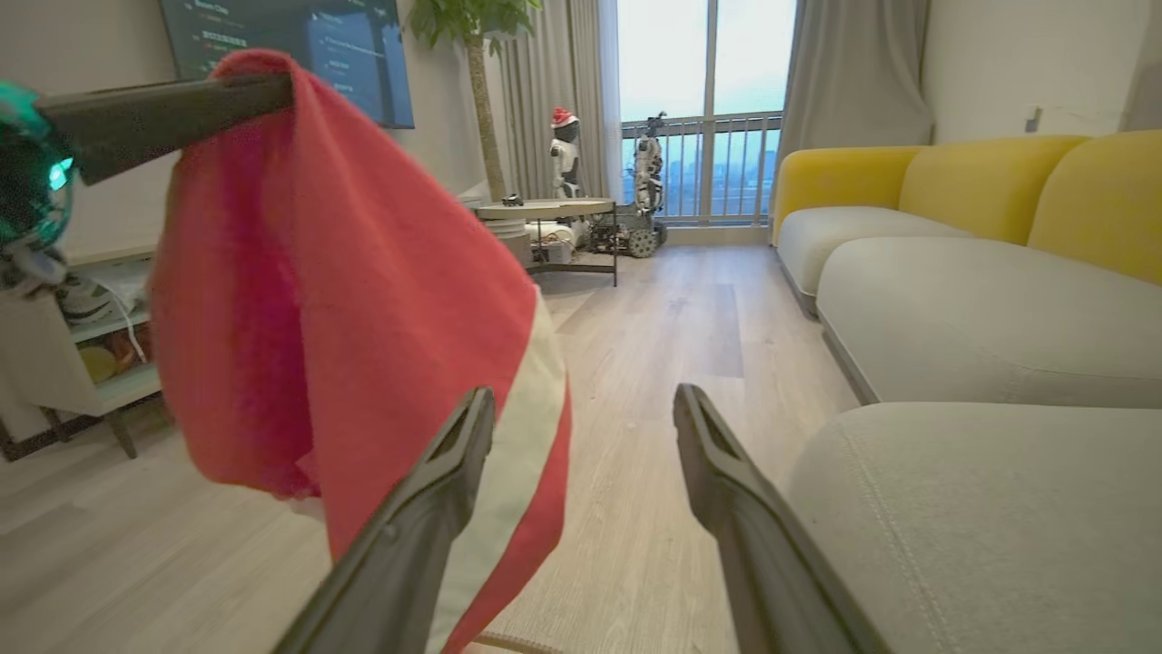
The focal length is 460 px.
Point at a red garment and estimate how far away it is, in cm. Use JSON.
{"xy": [337, 321], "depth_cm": 19.0}
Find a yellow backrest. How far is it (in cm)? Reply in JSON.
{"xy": [974, 183], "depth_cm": 171.0}
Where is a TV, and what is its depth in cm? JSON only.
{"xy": [340, 34], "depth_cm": 215.1}
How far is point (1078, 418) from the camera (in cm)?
44.1
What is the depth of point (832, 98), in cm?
308.4
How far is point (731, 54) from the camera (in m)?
3.456
